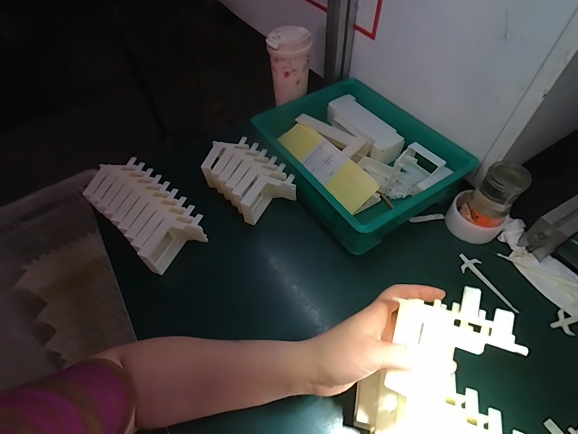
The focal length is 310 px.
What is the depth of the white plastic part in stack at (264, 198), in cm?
56.6
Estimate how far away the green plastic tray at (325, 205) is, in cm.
60.7
